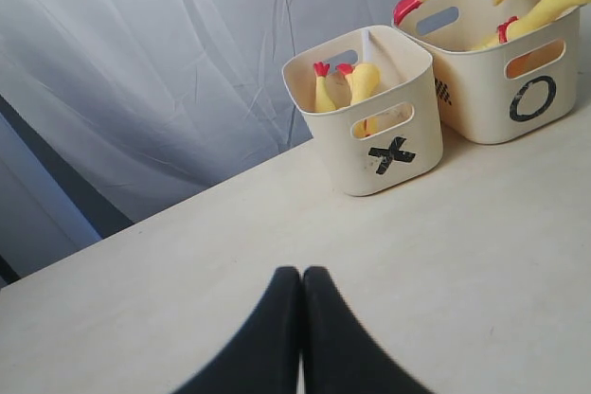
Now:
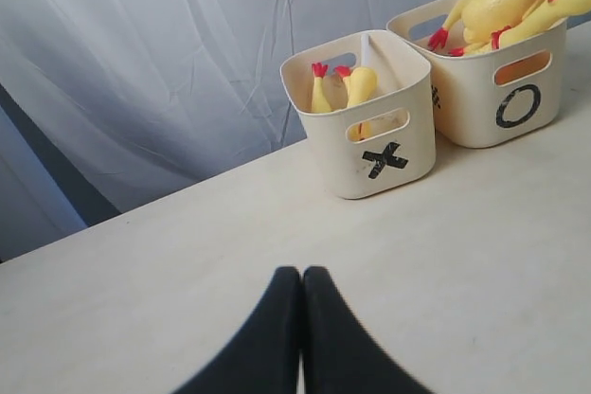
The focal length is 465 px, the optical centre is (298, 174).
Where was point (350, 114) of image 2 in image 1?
[354, 111]
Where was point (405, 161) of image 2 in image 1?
[413, 155]
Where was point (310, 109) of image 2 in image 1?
[314, 109]
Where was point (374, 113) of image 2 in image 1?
[378, 108]
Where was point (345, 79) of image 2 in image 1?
[347, 76]
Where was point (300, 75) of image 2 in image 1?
[302, 75]
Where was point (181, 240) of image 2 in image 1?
[193, 246]
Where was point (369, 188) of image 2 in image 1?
[378, 184]
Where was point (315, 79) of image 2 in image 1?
[318, 78]
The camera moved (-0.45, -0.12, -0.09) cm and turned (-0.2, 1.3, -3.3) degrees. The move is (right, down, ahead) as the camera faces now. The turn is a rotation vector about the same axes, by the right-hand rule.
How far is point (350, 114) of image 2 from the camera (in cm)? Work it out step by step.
Same point in image 1: (354, 111)
Lens distortion: small
With the camera's turn undone = (354, 111) rotated by (0.2, -1.3, 3.3) degrees = (347, 113)
Parallax in x = 347 - 350 = -3 px, too small to triangulate
Depth by eye ≈ 54.7 cm
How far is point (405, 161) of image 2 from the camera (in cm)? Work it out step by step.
Same point in image 1: (413, 155)
Lens distortion: small
With the camera's turn undone = (413, 155) rotated by (0.2, -1.3, 3.3) degrees = (403, 160)
Parallax in x = 403 - 405 = -2 px, too small to triangulate
Depth by eye ≈ 60.7 cm
